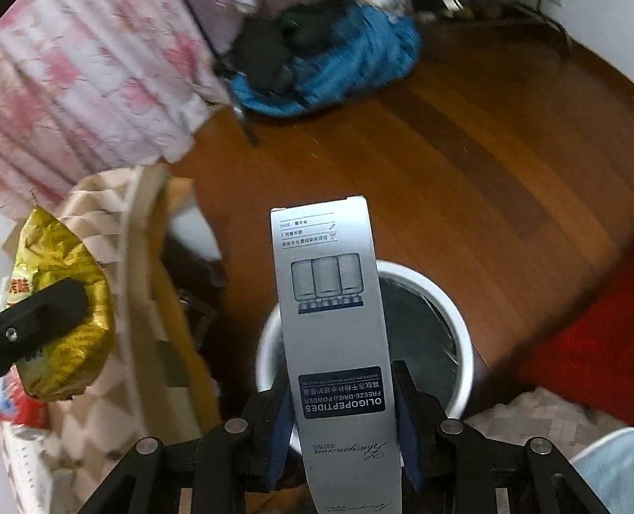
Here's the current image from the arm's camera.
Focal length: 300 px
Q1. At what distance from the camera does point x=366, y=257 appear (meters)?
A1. 0.10

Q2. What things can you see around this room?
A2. I can see a tall white box, a round bin with a dark liner, a shiny gold packet, a pink floral curtain, a blue bundle and some red fabric.

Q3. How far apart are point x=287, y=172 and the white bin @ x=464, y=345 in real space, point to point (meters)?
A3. 0.68

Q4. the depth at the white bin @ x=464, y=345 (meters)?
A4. 0.29

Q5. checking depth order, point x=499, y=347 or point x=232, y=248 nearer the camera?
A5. point x=499, y=347

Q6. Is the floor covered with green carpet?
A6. No, the floor is brown and looks like wood.

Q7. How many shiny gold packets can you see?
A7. There is one shiny gold packet.

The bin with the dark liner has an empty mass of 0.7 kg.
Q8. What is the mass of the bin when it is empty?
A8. The empty bin has a mass of 0.7 kg.

